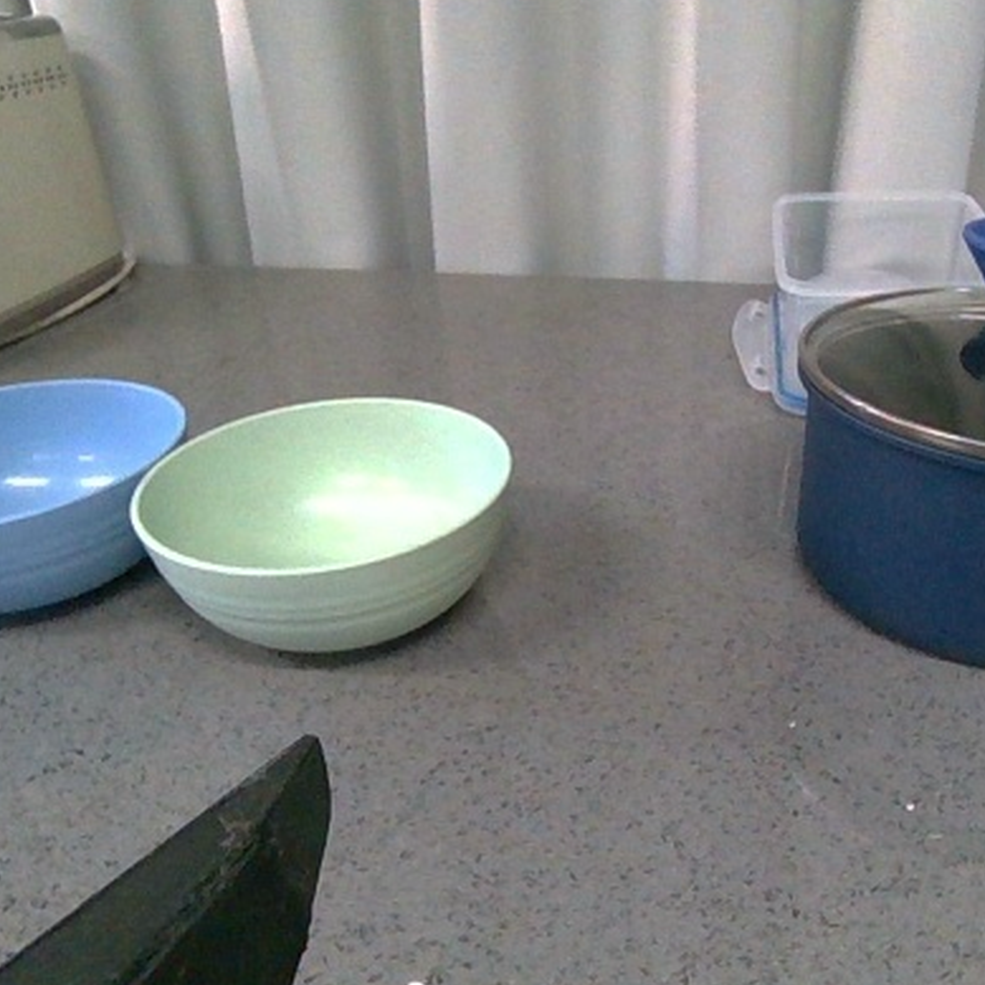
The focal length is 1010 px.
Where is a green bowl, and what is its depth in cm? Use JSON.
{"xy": [327, 525], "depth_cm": 43.1}
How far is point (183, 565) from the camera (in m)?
0.323
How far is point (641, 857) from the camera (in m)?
0.290
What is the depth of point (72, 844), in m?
0.295
